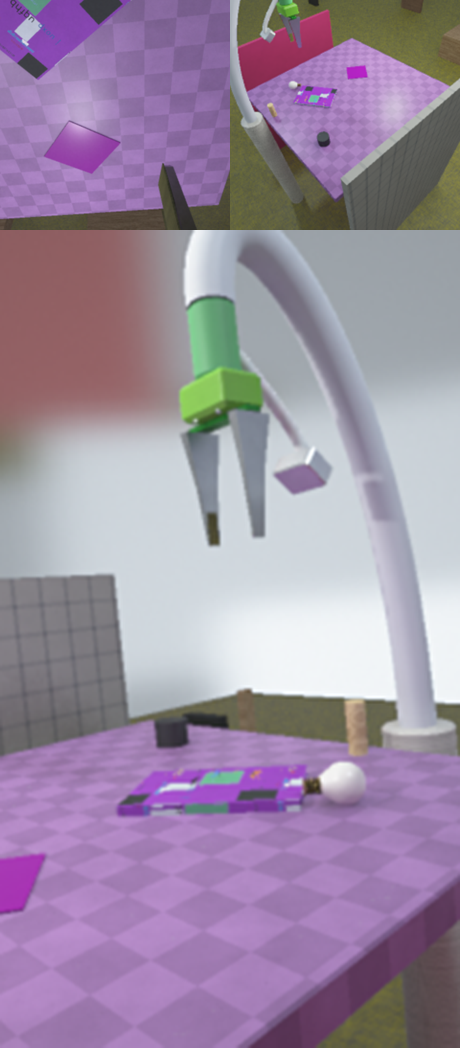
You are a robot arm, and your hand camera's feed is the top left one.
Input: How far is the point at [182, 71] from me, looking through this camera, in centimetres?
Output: 37.0 centimetres
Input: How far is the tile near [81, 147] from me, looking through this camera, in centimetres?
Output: 46.1 centimetres
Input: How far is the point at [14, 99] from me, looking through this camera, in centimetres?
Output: 38.5 centimetres
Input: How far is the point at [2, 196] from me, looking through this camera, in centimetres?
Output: 55.2 centimetres
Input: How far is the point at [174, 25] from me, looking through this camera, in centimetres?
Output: 32.4 centimetres
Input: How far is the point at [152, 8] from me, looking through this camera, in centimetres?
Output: 30.7 centimetres
